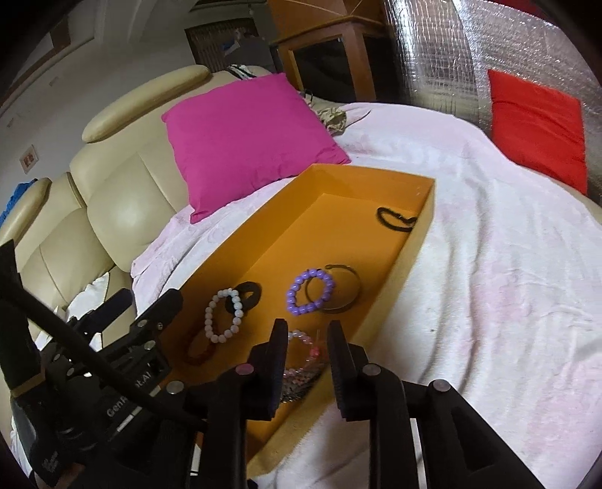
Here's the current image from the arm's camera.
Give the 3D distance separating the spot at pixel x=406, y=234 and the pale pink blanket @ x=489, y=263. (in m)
0.116

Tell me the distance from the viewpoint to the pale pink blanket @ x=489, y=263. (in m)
0.213

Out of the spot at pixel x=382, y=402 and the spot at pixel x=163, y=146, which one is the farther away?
spot at pixel x=163, y=146

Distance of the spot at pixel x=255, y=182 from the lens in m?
0.465

